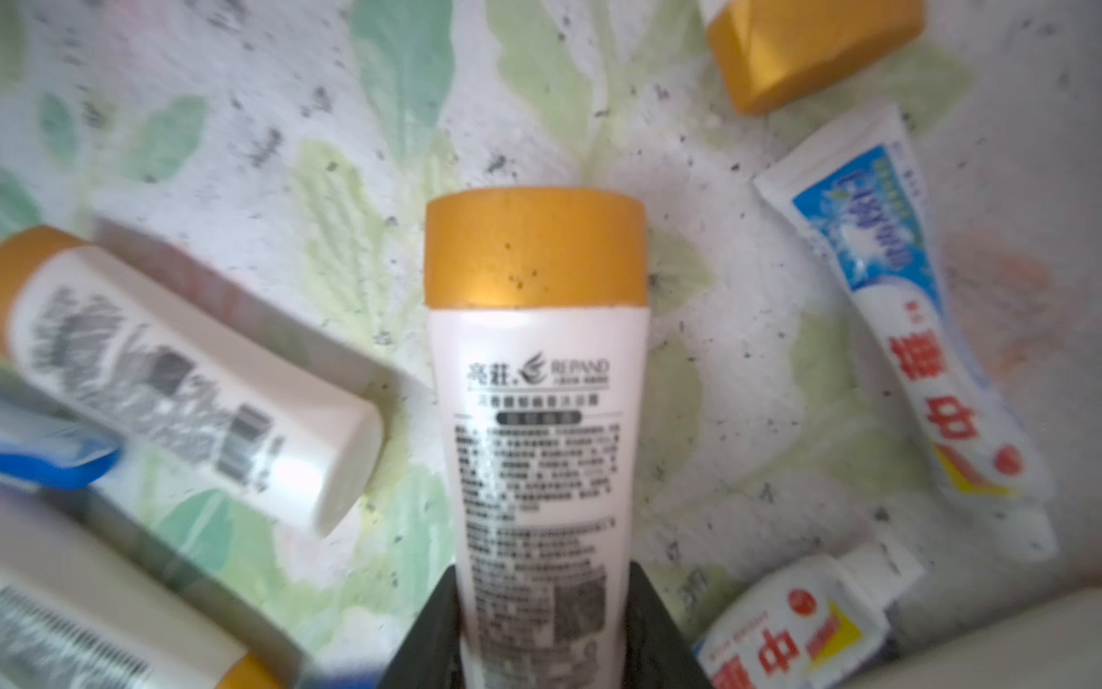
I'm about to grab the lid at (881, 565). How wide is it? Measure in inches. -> 0.6
